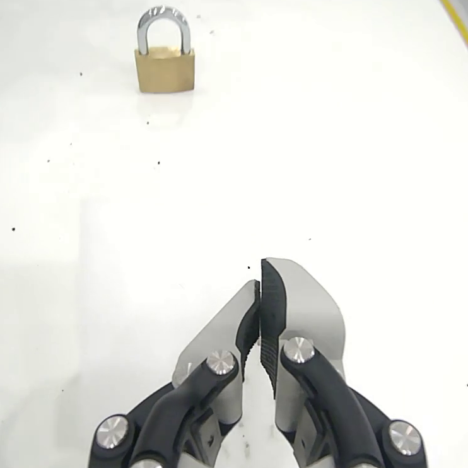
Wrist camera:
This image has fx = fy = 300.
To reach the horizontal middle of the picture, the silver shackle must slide right.
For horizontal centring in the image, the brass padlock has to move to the right.
